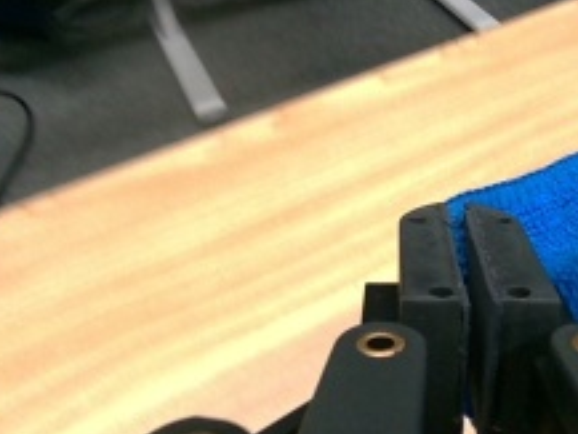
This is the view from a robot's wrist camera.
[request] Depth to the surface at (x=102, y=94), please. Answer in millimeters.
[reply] 1469 mm.
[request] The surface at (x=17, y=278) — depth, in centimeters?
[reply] The depth is 28.8 cm.
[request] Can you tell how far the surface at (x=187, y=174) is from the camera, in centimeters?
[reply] The surface at (x=187, y=174) sits about 31.9 cm away.
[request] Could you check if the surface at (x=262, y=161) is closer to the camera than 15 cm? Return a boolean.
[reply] False
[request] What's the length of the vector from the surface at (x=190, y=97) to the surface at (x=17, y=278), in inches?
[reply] Estimated: 44.0 in.
